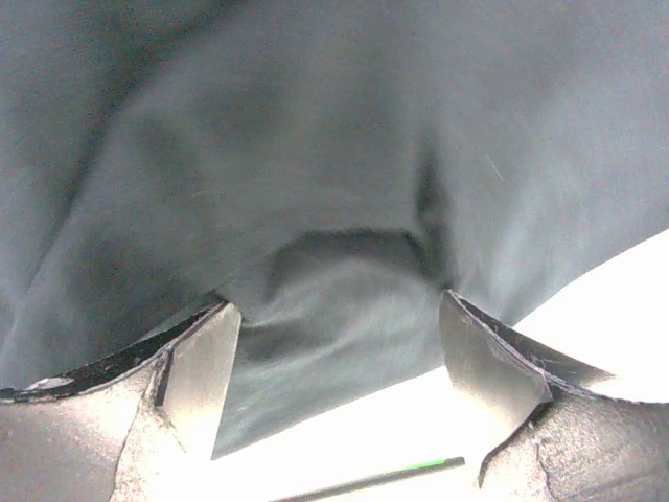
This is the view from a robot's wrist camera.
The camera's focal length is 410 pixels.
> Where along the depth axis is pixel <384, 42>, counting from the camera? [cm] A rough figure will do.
11 cm
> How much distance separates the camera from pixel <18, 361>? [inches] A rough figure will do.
5 in
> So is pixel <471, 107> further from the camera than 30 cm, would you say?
no
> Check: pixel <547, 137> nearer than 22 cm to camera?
yes
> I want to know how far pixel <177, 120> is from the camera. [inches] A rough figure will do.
4 in
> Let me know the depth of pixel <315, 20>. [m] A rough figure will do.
0.10 m
